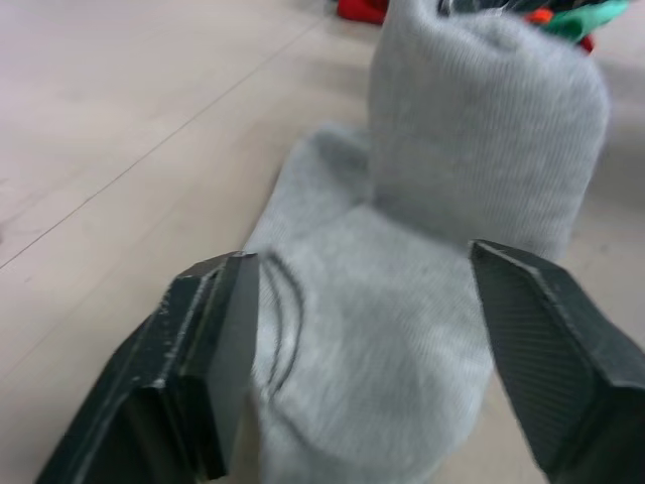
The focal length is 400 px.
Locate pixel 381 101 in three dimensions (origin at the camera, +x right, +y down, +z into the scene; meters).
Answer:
(0.020, -0.049, 0.139)

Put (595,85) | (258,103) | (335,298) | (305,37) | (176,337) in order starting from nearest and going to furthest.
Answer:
1. (176,337)
2. (595,85)
3. (335,298)
4. (258,103)
5. (305,37)

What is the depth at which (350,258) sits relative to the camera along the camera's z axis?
0.15 m

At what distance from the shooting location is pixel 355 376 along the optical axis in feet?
0.39

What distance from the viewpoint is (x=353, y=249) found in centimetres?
15.6

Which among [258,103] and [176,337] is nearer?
[176,337]

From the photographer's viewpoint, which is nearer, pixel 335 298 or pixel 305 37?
pixel 335 298

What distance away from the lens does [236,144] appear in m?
0.22

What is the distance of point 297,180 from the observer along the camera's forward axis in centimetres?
19.6

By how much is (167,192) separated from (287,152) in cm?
6.6

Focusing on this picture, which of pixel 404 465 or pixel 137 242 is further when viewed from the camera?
pixel 137 242

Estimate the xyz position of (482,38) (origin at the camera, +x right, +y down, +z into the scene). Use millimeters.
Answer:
(44, -56, 109)

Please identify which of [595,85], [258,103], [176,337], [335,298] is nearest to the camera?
[176,337]

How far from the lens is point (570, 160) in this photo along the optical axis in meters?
0.11

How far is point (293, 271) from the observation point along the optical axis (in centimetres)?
14.7

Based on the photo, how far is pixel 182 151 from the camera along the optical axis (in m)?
0.22

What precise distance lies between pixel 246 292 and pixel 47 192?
0.16 m

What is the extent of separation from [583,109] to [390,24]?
0.06 metres

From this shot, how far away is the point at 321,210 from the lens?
178 mm

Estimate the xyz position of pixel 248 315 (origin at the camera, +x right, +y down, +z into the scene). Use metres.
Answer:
(-0.016, 0.016, 0.085)

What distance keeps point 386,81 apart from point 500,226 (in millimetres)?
61

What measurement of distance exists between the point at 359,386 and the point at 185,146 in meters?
0.17

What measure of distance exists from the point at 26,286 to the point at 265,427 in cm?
11.1
